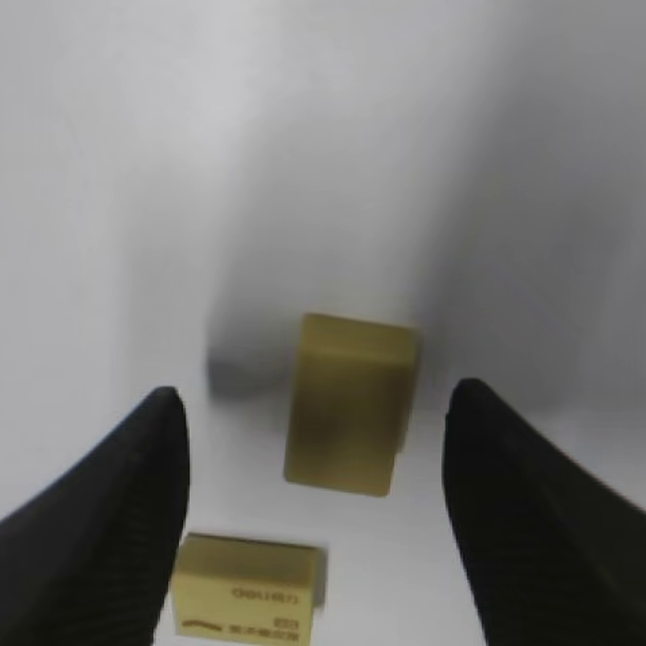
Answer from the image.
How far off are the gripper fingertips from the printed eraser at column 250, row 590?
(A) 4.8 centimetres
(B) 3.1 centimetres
(A)
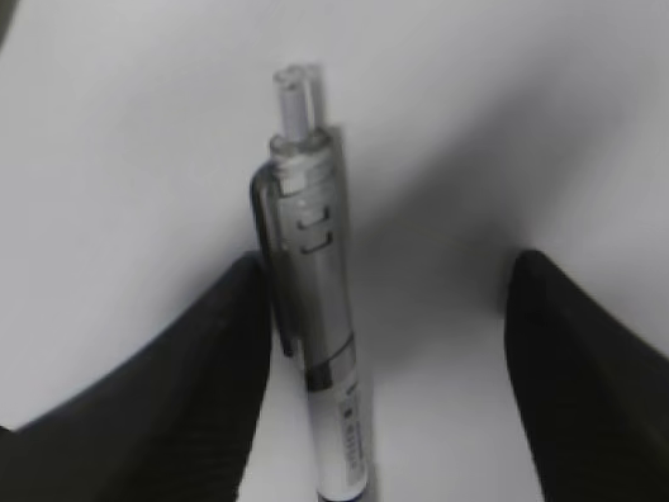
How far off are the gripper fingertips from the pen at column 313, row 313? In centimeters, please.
1.6 centimetres.
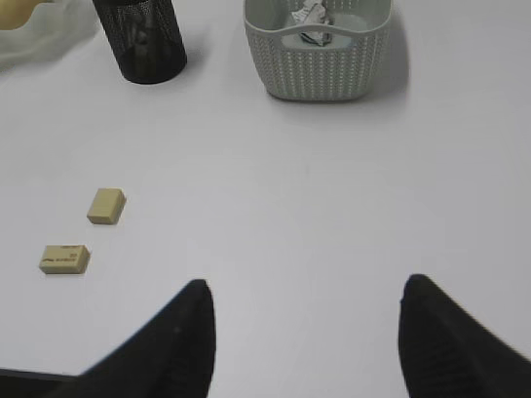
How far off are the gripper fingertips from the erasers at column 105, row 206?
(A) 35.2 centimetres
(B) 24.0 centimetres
(A)
